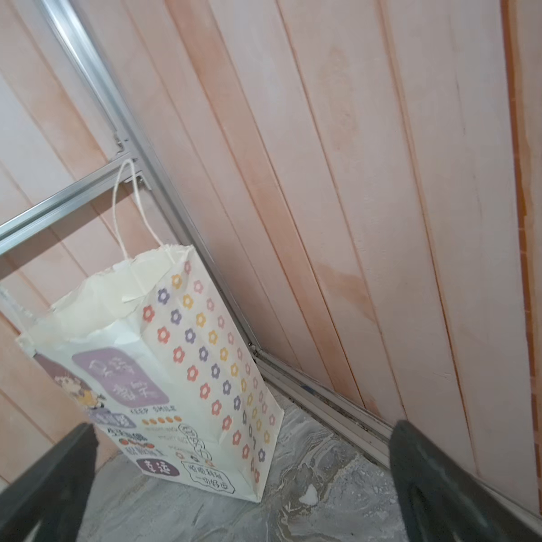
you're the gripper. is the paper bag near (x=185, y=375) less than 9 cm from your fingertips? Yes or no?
No.
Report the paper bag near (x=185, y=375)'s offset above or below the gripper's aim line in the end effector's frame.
12.3 cm down.
